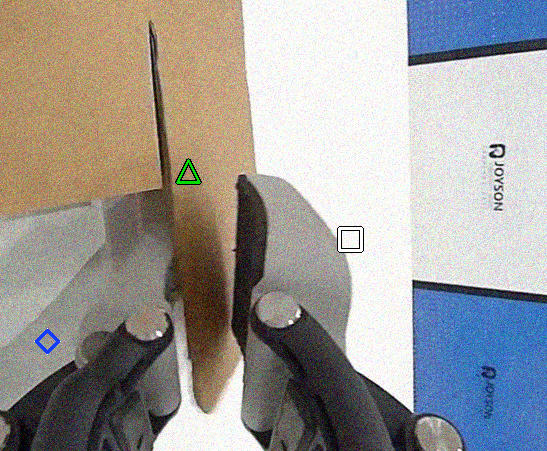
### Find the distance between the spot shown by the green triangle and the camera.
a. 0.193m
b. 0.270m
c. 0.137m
c. 0.137m

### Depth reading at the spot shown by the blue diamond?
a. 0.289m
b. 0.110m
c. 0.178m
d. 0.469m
b. 0.110m

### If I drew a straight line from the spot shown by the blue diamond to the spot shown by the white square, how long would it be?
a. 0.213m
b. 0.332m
a. 0.213m

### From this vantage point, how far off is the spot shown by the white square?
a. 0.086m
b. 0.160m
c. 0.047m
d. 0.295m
d. 0.295m

